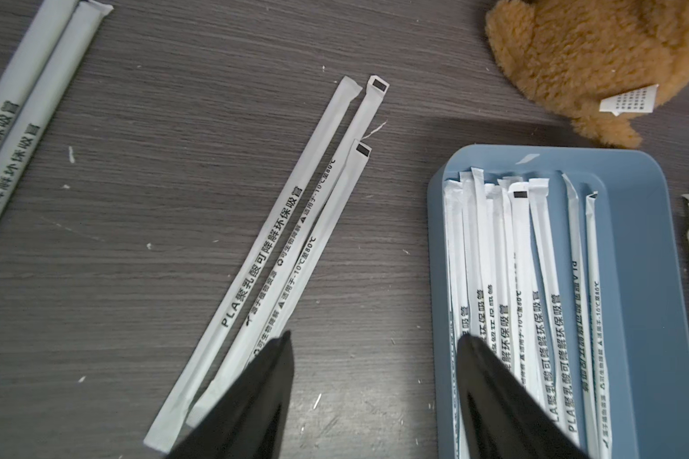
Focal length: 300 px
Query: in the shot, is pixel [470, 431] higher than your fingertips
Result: No
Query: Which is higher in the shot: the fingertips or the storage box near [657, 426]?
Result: The fingertips
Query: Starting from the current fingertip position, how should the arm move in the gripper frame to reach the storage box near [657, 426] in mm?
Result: Right 211 millimeters / down 156 millimeters / forward 58 millimeters
